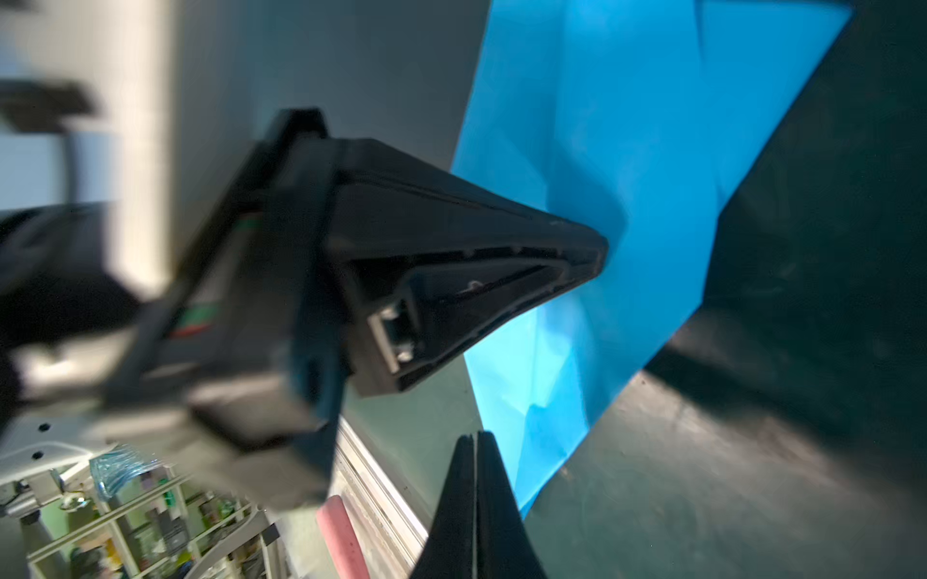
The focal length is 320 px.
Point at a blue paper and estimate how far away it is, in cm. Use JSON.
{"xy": [632, 99], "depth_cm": 9.4}
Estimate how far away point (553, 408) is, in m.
0.14
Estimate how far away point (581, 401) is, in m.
0.13
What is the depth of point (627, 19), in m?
0.09
